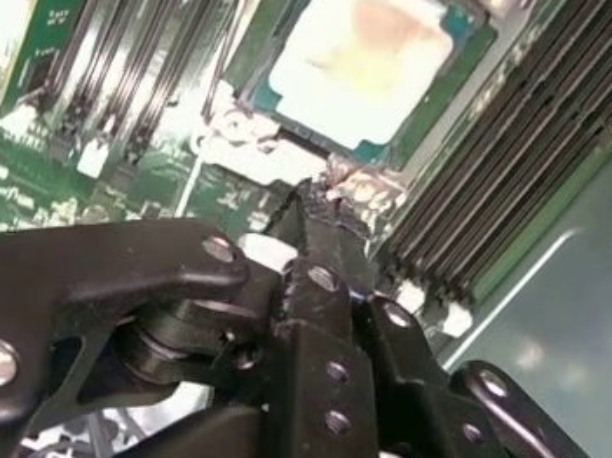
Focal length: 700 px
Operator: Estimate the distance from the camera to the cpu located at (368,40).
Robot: The depth is 7.9 inches.
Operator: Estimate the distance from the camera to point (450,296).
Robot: The depth is 9.6 inches.
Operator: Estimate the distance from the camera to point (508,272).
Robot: The depth is 9.9 inches.
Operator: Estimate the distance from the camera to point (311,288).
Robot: The depth is 4.7 inches.
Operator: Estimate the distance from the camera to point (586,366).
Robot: The depth is 8.0 inches.
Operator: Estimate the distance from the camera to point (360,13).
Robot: The depth is 7.8 inches.
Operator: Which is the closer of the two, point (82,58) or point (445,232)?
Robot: Point (82,58), it seems.
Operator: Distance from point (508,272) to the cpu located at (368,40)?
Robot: Roughly 4.0 inches.
